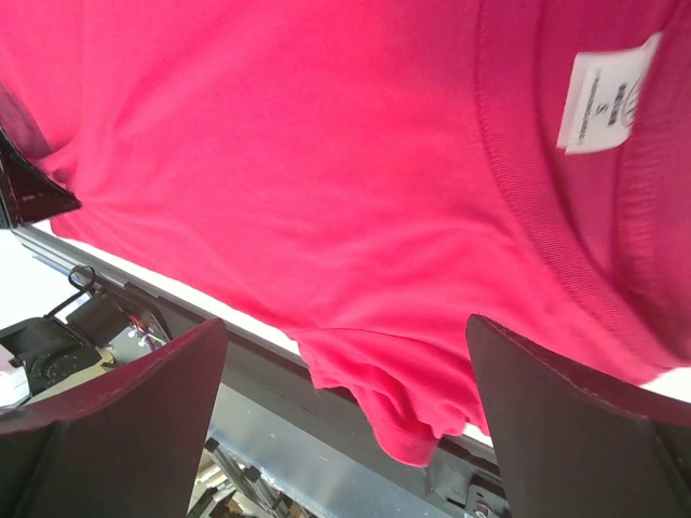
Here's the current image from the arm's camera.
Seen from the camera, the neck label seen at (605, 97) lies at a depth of 12.9cm.
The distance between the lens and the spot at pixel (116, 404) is 8.2cm.
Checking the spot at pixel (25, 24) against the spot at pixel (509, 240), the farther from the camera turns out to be the spot at pixel (25, 24).
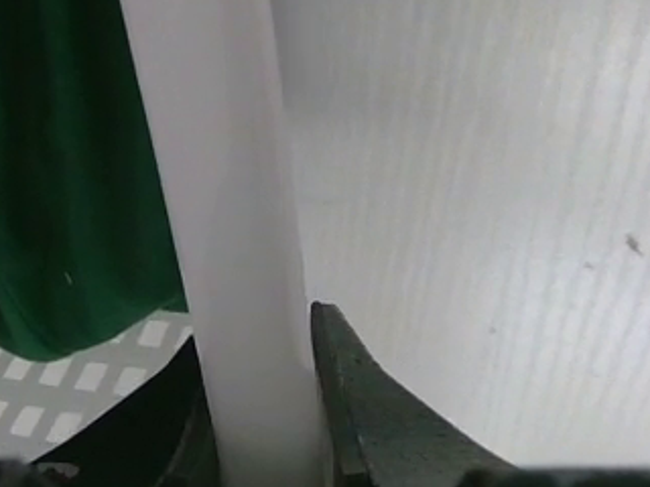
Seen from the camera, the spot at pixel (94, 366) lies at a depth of 27.2cm.
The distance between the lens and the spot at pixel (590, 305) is 22.4cm.
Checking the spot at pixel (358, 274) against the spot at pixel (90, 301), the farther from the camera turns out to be the spot at pixel (358, 274).
